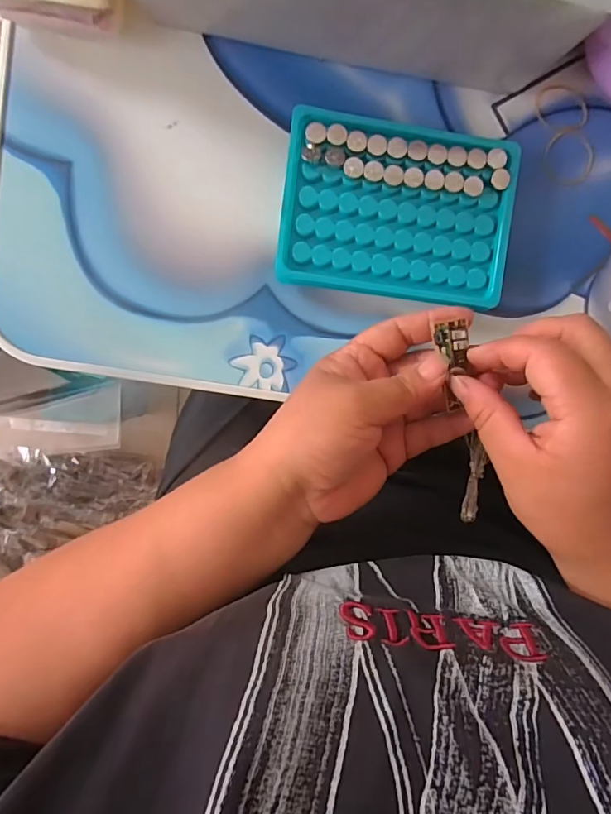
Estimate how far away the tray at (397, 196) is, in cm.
27.5
